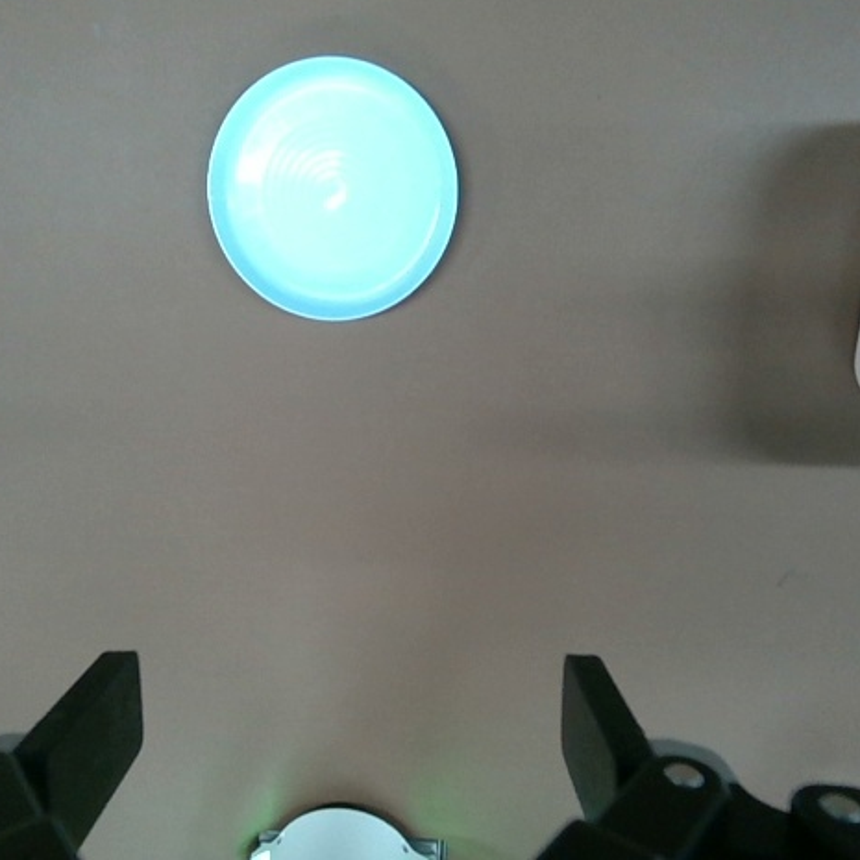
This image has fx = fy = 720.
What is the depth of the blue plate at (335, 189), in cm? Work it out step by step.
Actual size ≈ 18.4 cm
Edges: (332, 58), (332, 319)
Apparent size = 319 − 58 = 261 px
Distance = focal length × actual size ÷ apparent size = 720 × 18.4 ÷ 261 = 50.8 cm
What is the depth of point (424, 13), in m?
0.502
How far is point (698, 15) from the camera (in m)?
0.493
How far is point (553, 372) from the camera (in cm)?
56.8
